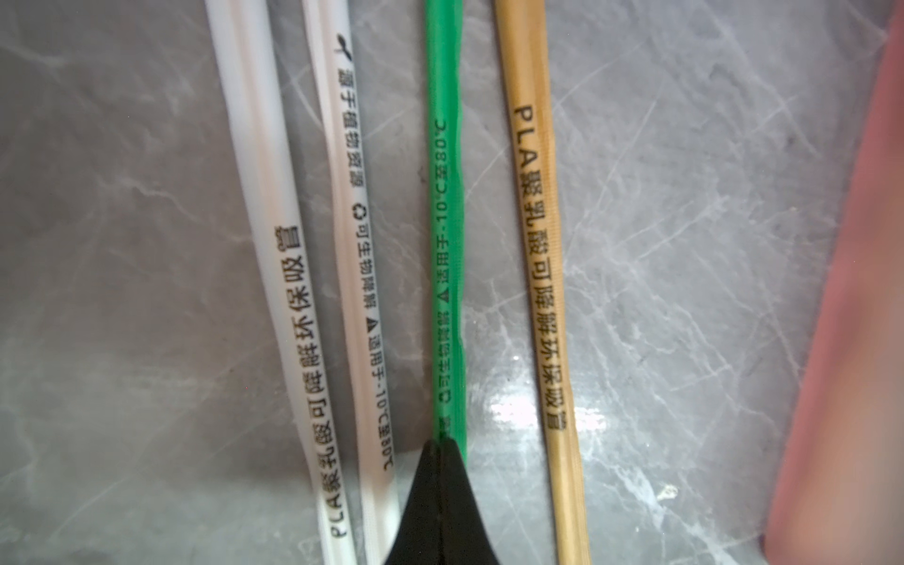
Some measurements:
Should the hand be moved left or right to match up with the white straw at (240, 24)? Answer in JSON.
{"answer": "left"}
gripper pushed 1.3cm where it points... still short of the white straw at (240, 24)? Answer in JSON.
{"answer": true}
